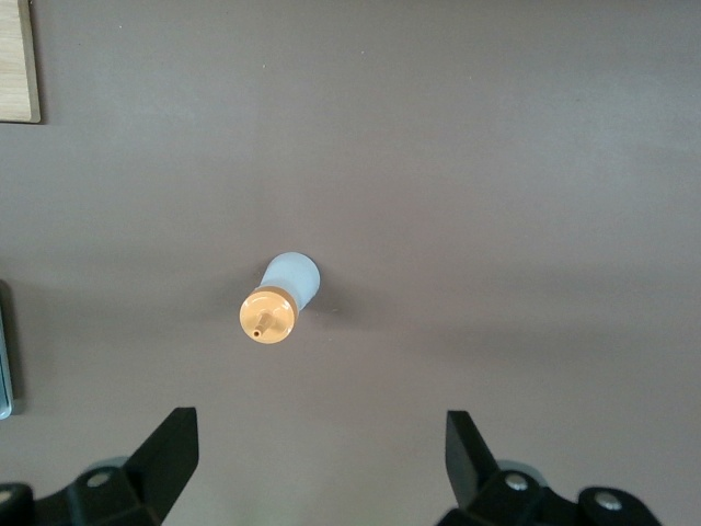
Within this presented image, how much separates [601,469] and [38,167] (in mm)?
877

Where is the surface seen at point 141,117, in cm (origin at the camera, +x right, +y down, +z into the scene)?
(-26.3, -18.3, 52.3)

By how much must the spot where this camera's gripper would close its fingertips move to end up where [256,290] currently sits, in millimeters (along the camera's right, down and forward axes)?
(-84, -34, 252)

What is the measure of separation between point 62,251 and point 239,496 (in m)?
0.434

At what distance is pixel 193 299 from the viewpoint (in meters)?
0.572

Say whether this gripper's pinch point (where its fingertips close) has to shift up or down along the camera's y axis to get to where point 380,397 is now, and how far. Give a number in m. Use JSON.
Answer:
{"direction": "down", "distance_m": 0.126}

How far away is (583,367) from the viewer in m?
0.576

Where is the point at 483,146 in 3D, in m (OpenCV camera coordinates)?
(0.160, -0.145, 0.519)

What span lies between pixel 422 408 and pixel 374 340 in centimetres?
12.3

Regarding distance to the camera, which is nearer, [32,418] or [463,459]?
[463,459]

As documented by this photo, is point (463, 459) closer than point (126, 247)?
Yes

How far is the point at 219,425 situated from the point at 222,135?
40.5cm

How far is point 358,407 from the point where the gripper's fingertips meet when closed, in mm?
457

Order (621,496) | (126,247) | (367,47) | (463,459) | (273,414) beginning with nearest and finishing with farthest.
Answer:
(621,496), (463,459), (367,47), (126,247), (273,414)

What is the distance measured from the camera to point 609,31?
487 millimetres

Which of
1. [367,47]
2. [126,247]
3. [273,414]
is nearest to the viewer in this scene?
[367,47]

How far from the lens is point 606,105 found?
1.656 ft

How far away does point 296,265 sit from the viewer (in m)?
0.513

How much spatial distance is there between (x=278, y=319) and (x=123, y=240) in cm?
29.2

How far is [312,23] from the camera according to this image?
0.495 meters

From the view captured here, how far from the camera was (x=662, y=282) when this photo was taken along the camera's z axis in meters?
0.548

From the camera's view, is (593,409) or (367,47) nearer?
(367,47)

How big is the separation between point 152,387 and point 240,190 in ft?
1.023

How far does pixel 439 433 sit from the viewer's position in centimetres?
60.4

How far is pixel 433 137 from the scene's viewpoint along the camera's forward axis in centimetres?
51.8

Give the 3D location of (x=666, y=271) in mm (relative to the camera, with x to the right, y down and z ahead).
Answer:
(407, 8, 545)

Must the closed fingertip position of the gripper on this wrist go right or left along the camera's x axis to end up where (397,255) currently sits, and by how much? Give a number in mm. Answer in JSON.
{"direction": "right", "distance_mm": 68}
